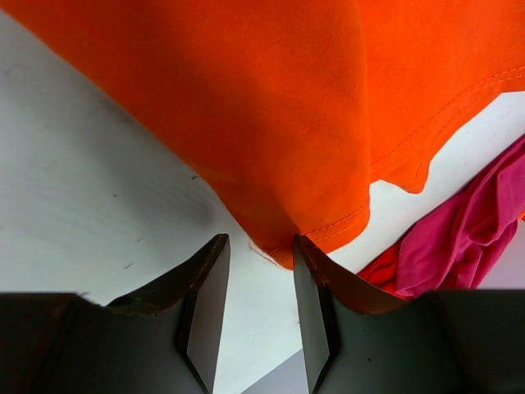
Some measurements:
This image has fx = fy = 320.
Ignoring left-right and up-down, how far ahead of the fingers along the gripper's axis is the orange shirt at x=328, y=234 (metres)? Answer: 0.010 metres
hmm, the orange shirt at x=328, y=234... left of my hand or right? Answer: Right
